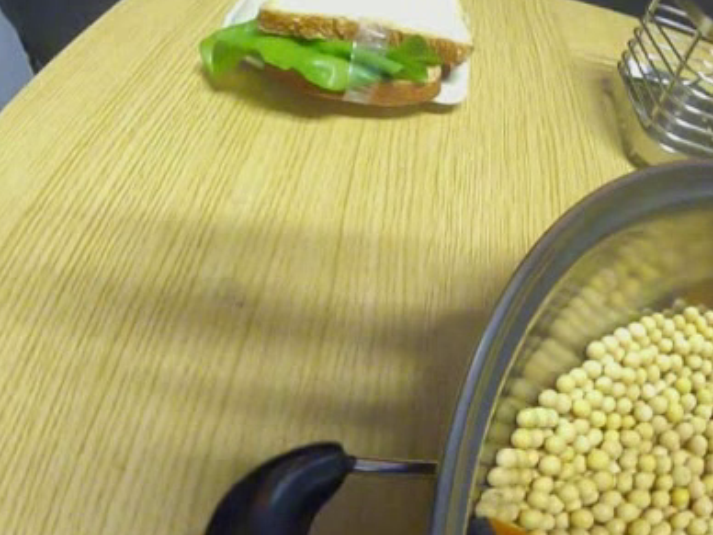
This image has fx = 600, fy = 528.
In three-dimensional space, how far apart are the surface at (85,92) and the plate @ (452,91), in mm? 196 mm
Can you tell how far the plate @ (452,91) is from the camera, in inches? 11.6 in
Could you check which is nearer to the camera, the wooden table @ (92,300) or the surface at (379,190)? The wooden table @ (92,300)
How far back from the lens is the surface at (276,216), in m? 0.237 m
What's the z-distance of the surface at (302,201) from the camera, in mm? 244 mm
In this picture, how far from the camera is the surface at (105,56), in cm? 30.4 cm
